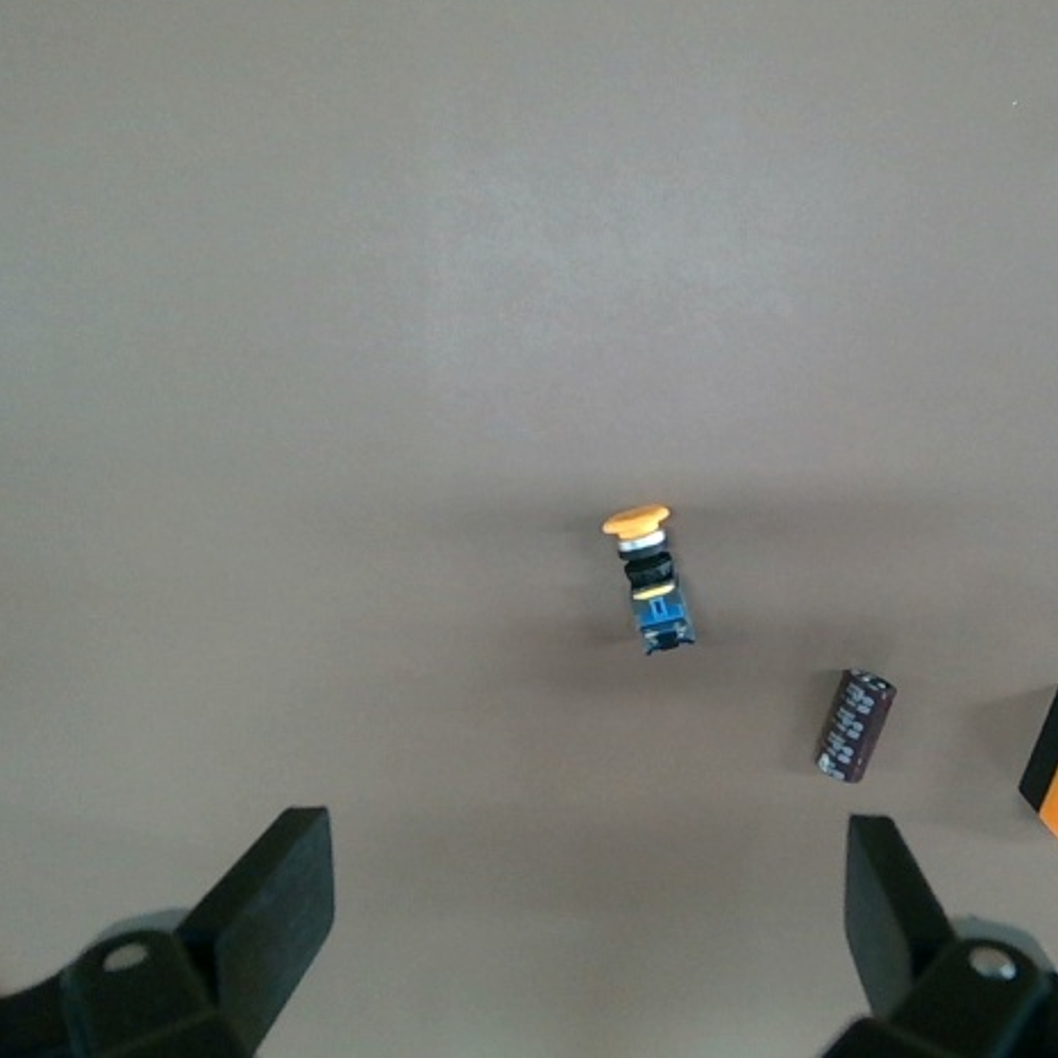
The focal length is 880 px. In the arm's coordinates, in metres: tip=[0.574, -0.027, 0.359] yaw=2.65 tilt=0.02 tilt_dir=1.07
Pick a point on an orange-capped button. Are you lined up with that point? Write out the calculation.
Orange-capped button: at (650, 575)
Going straight down, the gripper lands at: (630, 540)
Offset right in the picture ≈ 0.012 m
Offset up in the picture ≈ -0.020 m
Picture right, in the arm's axes = (cos(yaw), sin(yaw)) = (cos(2.65), sin(2.65)) = (-0.882, 0.472)
Picture up, in the arm's axes = (-sin(yaw), cos(yaw)) = (-0.472, -0.882)
Move = offset right × picture right + offset up × picture up = 0.012 × (-0.882, 0.472) + (-0.020) × (-0.472, -0.882) = (-0.001, 0.023) m
Goal = tip + move = (0.574, -0.027) + (-0.001, 0.023) = (0.573, -0.004) m
Length of the move = √((-0.001)² + 0.023²) = 0.023 m
Lined up (within 0.02 m)? 0.023 ≥ 0.02, so no
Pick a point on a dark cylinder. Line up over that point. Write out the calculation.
Dark cylinder: at (859, 723)
Going straight down, the gripper lands at: (630, 540)
Offset right in the picture ≈ 0.132 m
Offset up in the picture ≈ -0.109 m
Picture right, in the arm's axes = (cos(yaw), sin(yaw)) = (cos(2.65), sin(2.65)) = (-0.882, 0.472)
Picture up, in the arm's axes = (-sin(yaw), cos(yaw)) = (-0.472, -0.882)
Move = offset right × picture right + offset up × picture up = 0.132 × (-0.882, 0.472) + (-0.109) × (-0.472, -0.882) = (-0.065, 0.158) m
Goal = tip + move = (0.574, -0.027) + (-0.065, 0.158) = (0.509, 0.131) m
Length of the move = √((-0.065)² + 0.158²) = 0.171 m
Lined up to begin with (within 0.02 m)? 0.171 ≥ 0.02, so no
